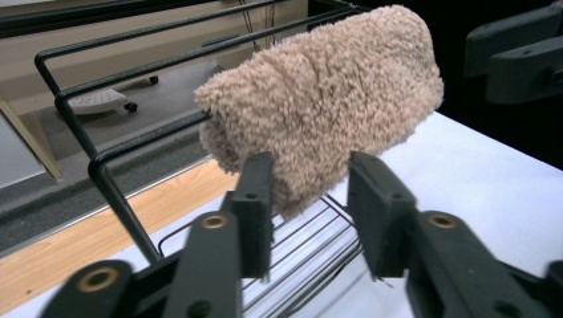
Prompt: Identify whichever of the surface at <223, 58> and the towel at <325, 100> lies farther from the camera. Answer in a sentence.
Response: In this photo, of the surface at <223, 58> and the towel at <325, 100>, the more distant one is the surface at <223, 58>.

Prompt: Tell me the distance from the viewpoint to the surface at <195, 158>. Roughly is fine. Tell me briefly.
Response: The scene depth at the surface at <195, 158> is 1379 mm.

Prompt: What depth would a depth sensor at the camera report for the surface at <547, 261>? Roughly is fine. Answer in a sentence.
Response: The distance from the camera to the surface at <547, 261> comes out to 348 mm.

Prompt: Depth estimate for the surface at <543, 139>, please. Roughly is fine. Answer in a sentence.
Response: The distance between the lens and the surface at <543, 139> is 1029 mm.

